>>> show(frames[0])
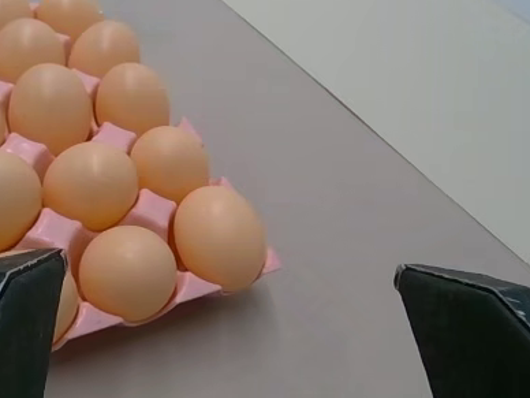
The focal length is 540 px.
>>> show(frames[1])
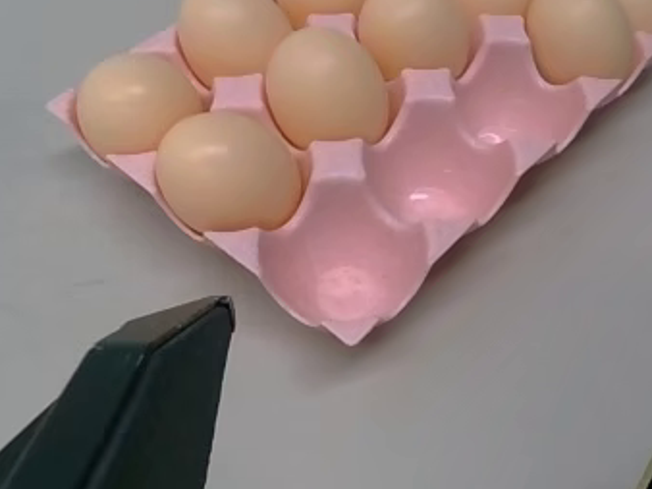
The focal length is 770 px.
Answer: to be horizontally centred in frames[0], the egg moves right.
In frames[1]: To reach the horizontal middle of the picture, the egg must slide right.
